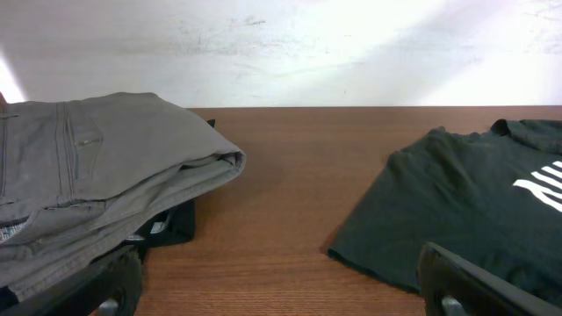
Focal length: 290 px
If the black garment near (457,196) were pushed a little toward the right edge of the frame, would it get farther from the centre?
Yes
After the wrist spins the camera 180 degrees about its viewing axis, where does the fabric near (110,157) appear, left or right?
Right
